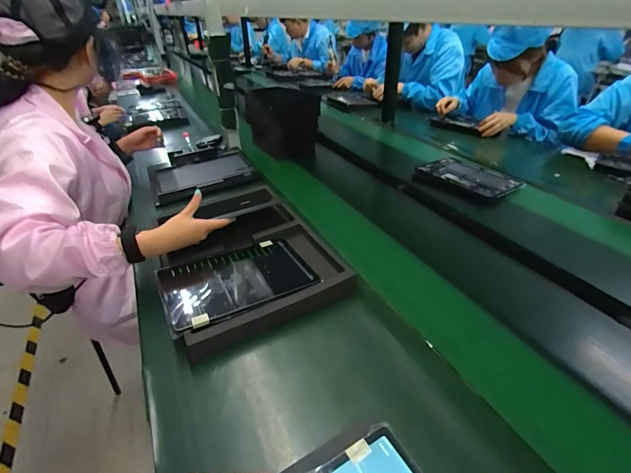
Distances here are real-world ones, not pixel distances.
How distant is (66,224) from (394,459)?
62.3 cm

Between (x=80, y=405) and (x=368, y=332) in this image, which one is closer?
(x=368, y=332)

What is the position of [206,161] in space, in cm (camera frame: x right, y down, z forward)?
(-35.1, -24.1, 109.6)

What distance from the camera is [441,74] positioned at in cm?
159.7

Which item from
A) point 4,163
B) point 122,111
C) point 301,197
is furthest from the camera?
point 122,111

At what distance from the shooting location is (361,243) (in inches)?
33.63

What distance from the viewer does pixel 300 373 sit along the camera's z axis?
1.617 ft

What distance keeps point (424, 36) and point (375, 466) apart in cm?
175.4

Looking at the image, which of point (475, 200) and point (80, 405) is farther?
point (80, 405)

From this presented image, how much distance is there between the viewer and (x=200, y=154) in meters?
1.11

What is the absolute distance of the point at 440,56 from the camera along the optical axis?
160.4 centimetres

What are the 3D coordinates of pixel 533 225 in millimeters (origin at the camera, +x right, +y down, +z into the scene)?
(550, -27, 862)

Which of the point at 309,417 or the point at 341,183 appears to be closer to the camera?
the point at 309,417

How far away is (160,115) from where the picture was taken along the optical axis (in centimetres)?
169.1

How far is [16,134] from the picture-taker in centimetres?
61.4

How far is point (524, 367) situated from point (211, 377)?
441mm

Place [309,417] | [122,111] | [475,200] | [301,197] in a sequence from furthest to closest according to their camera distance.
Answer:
1. [122,111]
2. [301,197]
3. [475,200]
4. [309,417]

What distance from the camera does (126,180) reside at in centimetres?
89.3

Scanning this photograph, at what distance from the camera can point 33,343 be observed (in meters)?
1.43

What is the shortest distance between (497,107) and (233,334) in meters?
1.44

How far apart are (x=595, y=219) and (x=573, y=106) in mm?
631

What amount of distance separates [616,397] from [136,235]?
0.75 meters

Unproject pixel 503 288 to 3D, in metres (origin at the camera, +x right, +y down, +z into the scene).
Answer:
(0.384, 0.107, 0.696)
